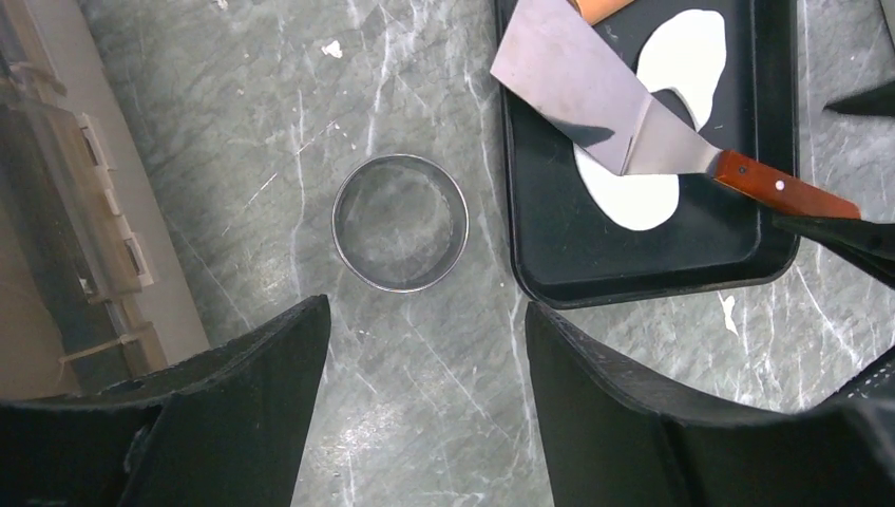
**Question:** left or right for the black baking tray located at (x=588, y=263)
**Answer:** right

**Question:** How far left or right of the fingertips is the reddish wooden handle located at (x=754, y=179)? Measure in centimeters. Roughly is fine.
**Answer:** right: 22 cm

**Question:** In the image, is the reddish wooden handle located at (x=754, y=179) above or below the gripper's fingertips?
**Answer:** above

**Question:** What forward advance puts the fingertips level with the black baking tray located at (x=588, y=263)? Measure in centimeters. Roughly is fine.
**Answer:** approx. 13 cm

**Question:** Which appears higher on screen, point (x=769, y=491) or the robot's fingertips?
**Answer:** the robot's fingertips

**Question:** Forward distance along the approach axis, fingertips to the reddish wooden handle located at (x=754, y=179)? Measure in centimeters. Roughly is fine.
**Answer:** approx. 16 cm

